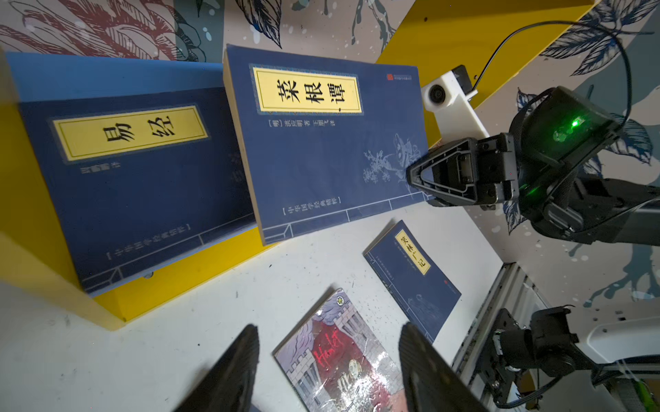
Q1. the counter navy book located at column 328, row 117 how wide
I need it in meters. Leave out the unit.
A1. 0.128

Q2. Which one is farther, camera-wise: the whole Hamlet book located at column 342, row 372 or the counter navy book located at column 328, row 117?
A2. whole Hamlet book

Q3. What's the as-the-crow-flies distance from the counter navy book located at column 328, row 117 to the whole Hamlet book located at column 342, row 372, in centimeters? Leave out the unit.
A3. 31.5

